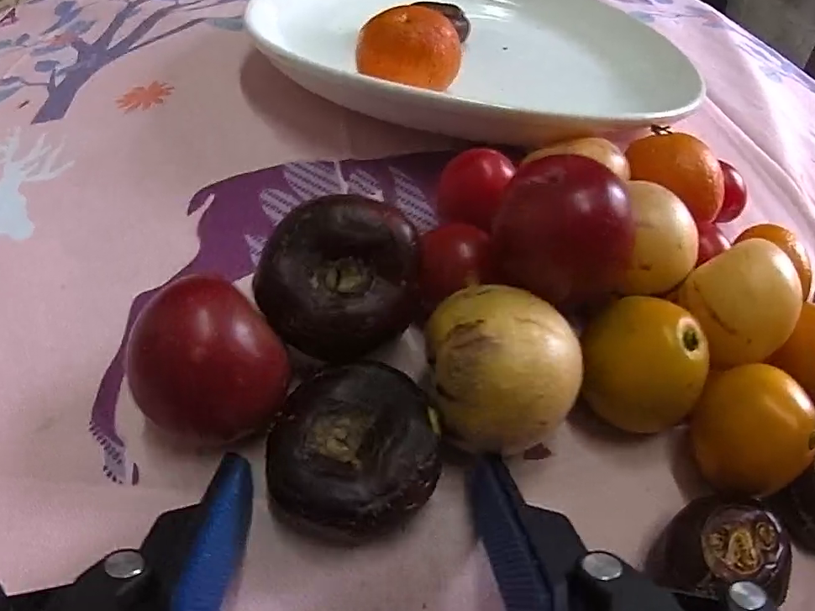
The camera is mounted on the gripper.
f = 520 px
<question>Tell me how far into the scene the dark red apple at [207, 367] sits, measured from the camera. [mm] A rough figure will do. Format: JSON</question>
<answer>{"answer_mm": 108}</answer>
<question>Tell me how far into the scene the white oval plate sits, measured from the camera. [mm] A rough figure will do. Format: JSON</question>
<answer>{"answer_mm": 262}</answer>
<question>Width across the dark red apple at [207, 367], please. [mm] A rough figure will do. Format: JSON</question>
<answer>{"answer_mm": 39}</answer>
